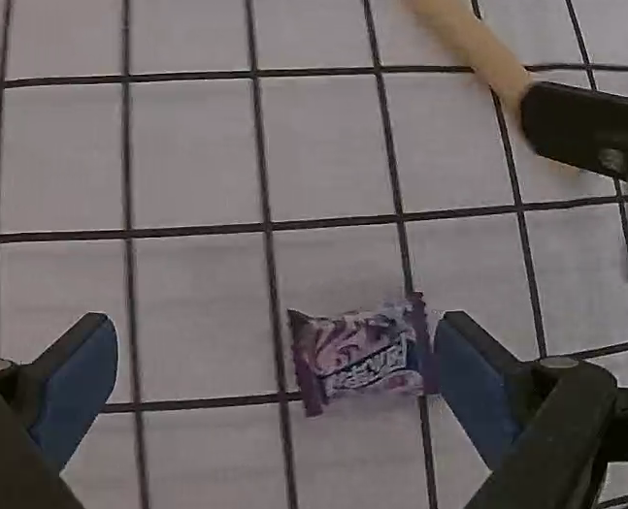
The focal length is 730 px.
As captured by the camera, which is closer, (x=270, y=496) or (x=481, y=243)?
(x=270, y=496)

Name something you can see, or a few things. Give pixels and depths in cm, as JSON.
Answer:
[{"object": "checked tablecloth", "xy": [186, 50], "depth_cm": 20.5}, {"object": "small purple candy", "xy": [361, 353], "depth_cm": 18.9}, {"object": "snack", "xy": [465, 36], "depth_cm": 21.5}]

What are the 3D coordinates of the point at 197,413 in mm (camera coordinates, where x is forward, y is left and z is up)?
(182, 29, -41)

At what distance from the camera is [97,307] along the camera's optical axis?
18.4 centimetres

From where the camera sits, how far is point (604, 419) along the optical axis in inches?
3.49

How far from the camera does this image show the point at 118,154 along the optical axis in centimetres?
19.4

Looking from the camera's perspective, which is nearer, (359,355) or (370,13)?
(359,355)

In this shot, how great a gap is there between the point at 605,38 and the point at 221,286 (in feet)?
0.511

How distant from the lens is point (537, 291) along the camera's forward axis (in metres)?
0.205

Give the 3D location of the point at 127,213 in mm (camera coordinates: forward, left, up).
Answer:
(191, 50, 10)

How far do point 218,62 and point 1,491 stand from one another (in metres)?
0.160

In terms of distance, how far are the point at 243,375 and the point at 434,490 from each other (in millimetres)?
60

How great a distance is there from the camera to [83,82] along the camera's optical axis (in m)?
0.197

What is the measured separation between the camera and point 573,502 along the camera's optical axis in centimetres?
7.0

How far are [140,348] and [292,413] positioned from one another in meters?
0.043

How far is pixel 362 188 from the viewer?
0.669 feet

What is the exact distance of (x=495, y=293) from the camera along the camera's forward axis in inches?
7.99
